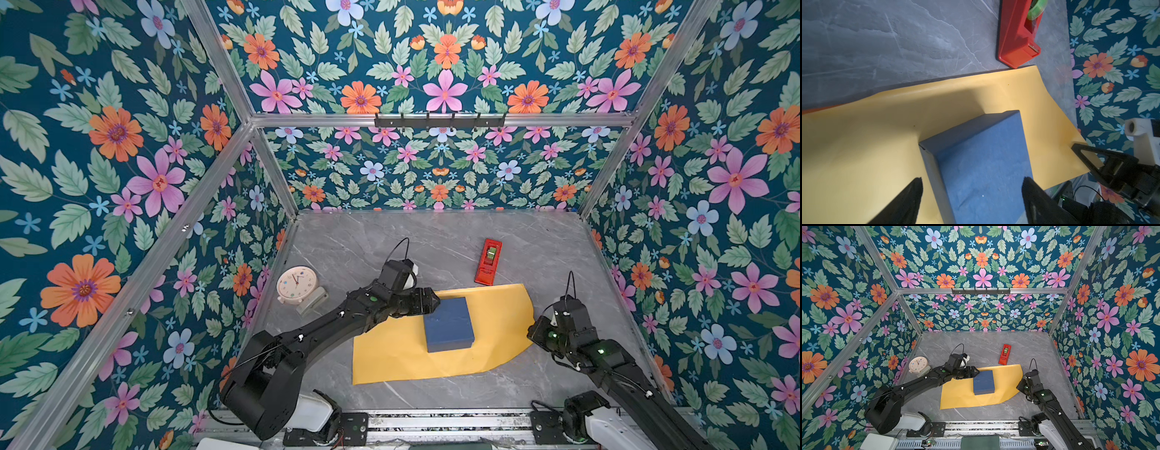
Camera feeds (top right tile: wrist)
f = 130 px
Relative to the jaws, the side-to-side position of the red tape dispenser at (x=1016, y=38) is 3.0 inches to the right.
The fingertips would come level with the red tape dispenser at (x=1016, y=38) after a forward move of 7.8 inches.
